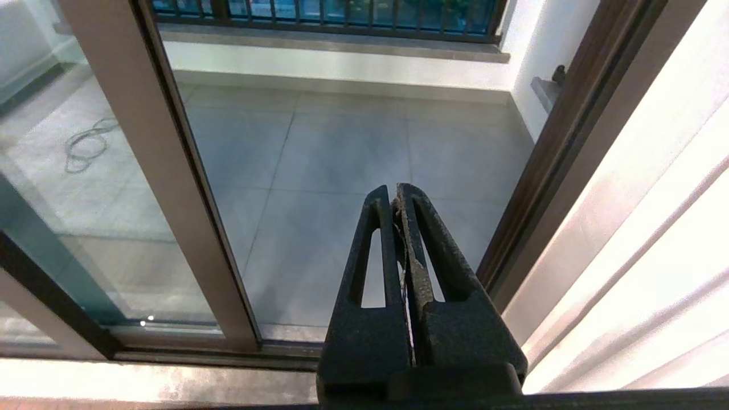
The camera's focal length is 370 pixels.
**Question:** How far does point 621,227 lie from the point of view of this shot (cm)?
**Answer:** 42.0 centimeters

**Question:** Report the depth value at the stile @ 161,172. Give it in cm.
**Answer:** 57.4 centimeters

**Question:** Is the camera closer to point 512,254 than to point 102,69?
**Answer:** No

**Question:** how far away is point 412,27 from the camera in this shot
Give it in cm.
**Answer:** 200.1 centimeters

